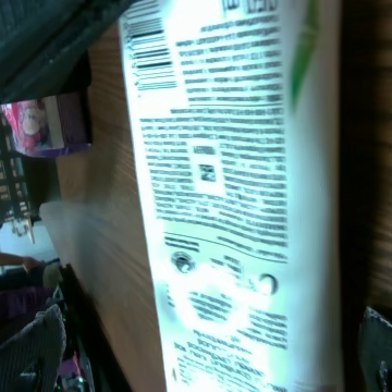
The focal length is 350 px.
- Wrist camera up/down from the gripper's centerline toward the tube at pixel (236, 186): Up.
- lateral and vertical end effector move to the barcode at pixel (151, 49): 1.4 cm to the left and 6.8 cm up.
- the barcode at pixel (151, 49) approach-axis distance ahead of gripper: 1.7 cm.
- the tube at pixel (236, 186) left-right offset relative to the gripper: 0.6 cm to the right.
